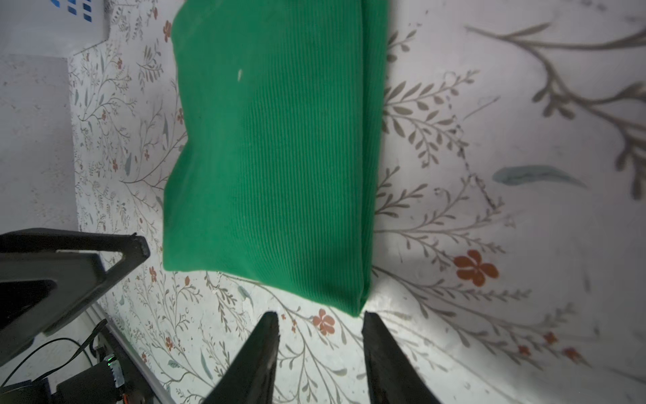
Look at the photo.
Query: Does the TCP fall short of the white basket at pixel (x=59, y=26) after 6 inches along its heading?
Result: Yes.
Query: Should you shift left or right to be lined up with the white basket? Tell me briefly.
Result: Left, no doubt.
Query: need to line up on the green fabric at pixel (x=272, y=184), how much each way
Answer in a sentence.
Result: Move the gripper 0.9 inches to the left and 1.7 inches up.
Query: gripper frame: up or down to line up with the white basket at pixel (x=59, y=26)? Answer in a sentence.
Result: For pointing at the white basket at pixel (x=59, y=26), the required vertical shift in the gripper frame is up.
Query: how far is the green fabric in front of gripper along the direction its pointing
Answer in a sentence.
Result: The green fabric is 1.5 inches ahead.
